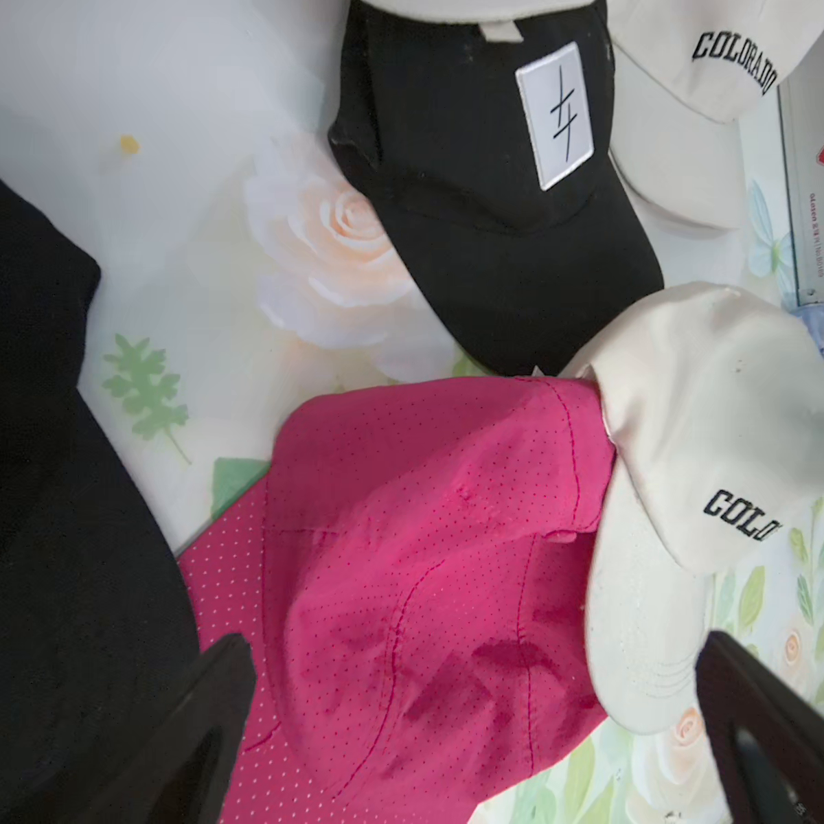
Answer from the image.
1. Does the black cap located at (528, 261) lie left or right of the jaws?
My answer: right.
2. How deep is the black cap located at (528, 261) relative to the fingertips, in the gripper's pointing direction? Round it.
Around 18 cm to go.
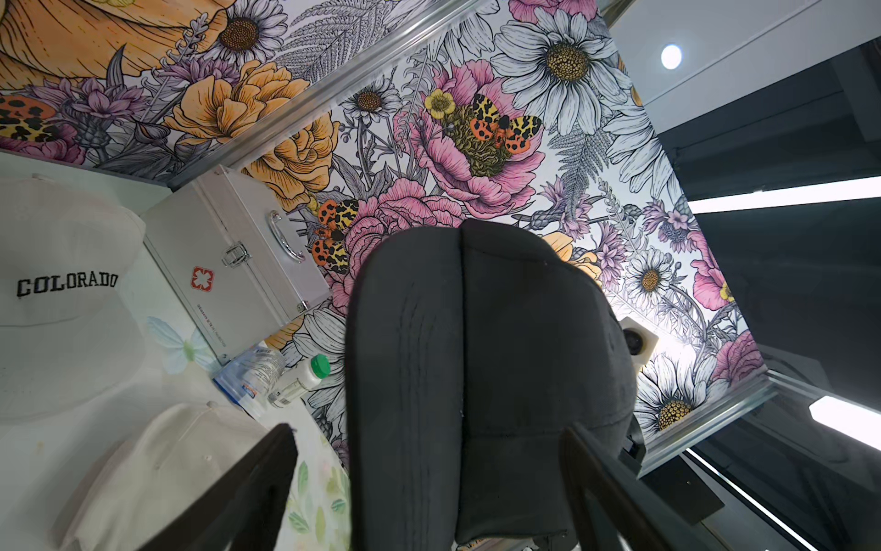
3. Does the cap located at (71, 341) lie left or right of the jaws?
My answer: left.
4. How deep is the cap located at (71, 341) relative to the fingertips, in the gripper's pointing direction? Round it.
Around 19 cm to go.
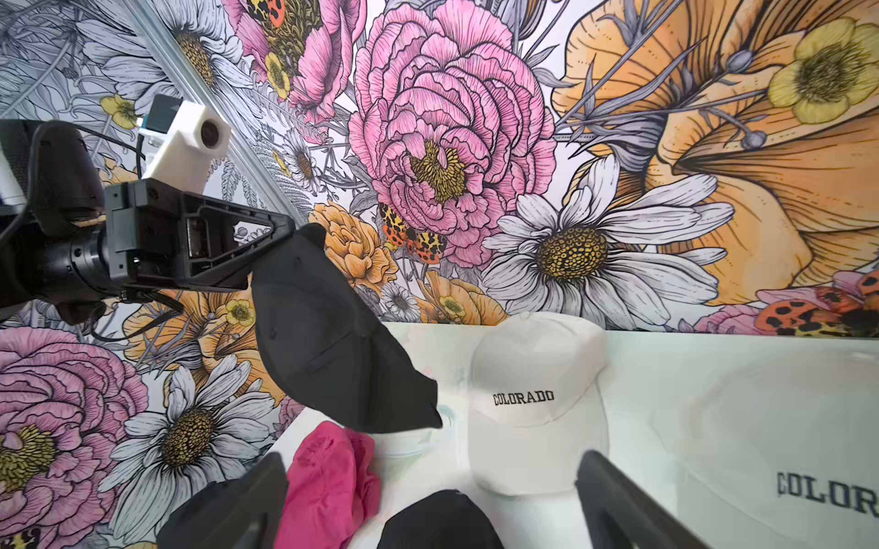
5. Does the resting black cap located at (334, 357) lie left or right of the jaws?
My answer: left.
6. How deep is the resting black cap located at (334, 357) relative to the fingertips, in the gripper's pointing direction? Round it.
Around 12 cm to go.
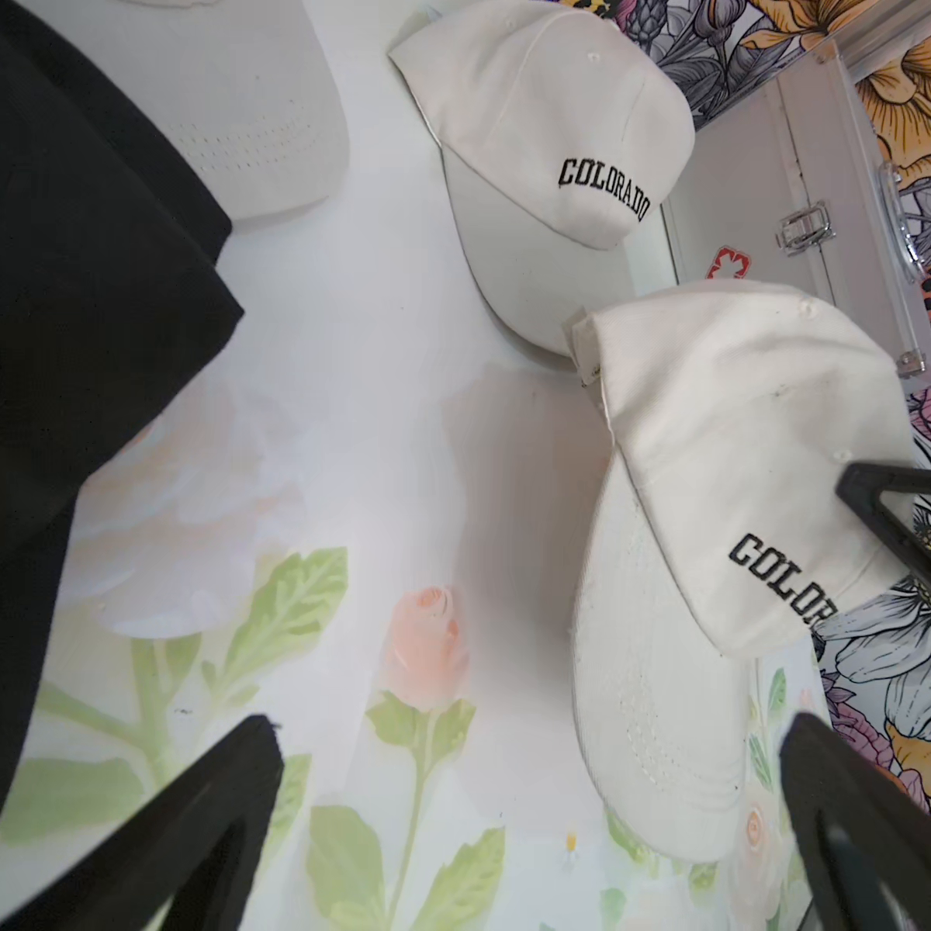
7. Does the floppy cream fabric cap located at (751, 389) lie left or right of the jaws?
My answer: right.
8. How deep is the floppy cream fabric cap located at (751, 389) relative to the fingertips, in the gripper's pointing direction? Round it.
Around 15 cm to go.
